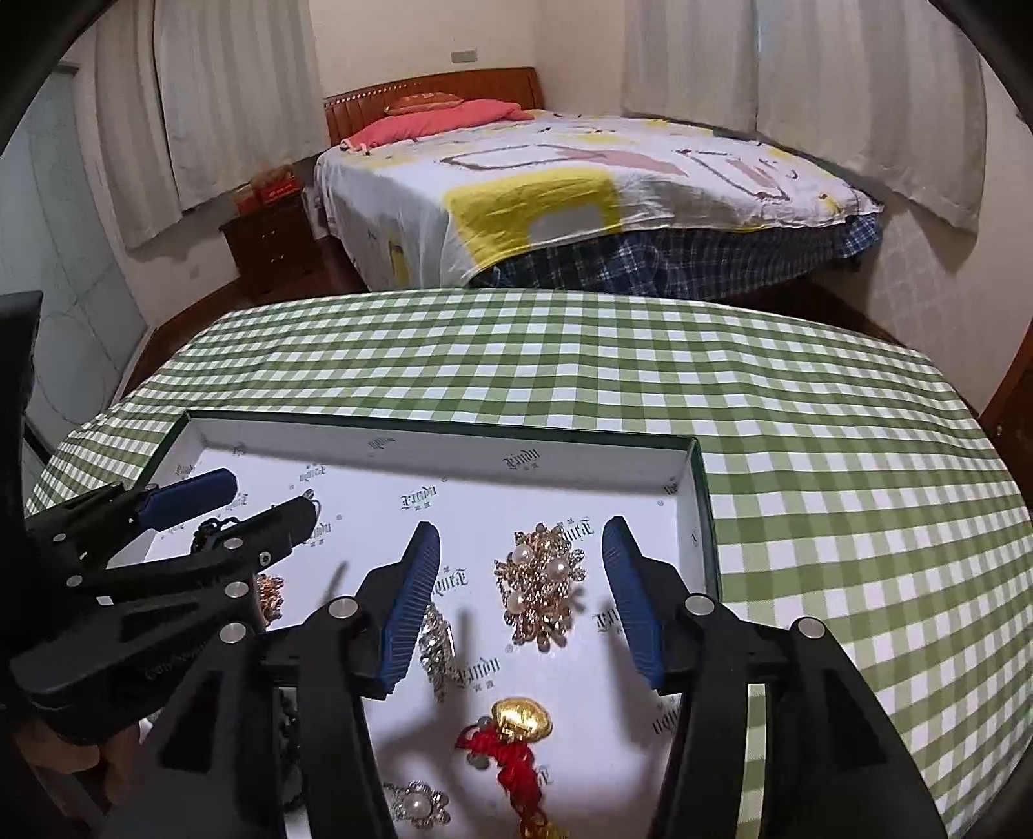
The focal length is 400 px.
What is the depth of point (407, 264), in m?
0.52
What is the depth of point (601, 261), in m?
0.46
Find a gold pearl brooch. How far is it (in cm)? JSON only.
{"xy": [542, 585], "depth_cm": 15.4}
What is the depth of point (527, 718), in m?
0.11
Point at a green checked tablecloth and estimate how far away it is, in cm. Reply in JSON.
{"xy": [807, 452], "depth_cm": 18.9}
